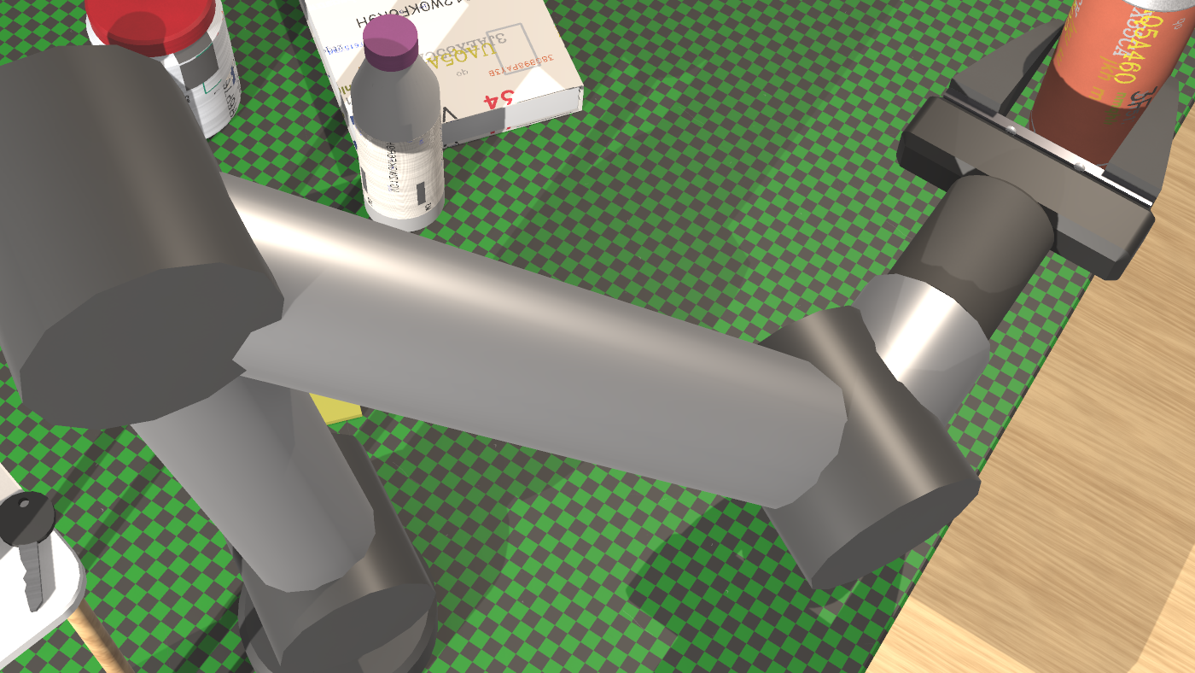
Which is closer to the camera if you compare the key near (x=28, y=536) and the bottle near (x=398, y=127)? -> key
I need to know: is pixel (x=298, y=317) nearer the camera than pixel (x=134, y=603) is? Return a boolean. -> true
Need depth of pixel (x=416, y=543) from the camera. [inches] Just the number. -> 34.0
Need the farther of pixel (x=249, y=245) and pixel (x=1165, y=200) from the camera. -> pixel (x=1165, y=200)
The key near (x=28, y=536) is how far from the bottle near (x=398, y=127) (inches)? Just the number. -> 14.4
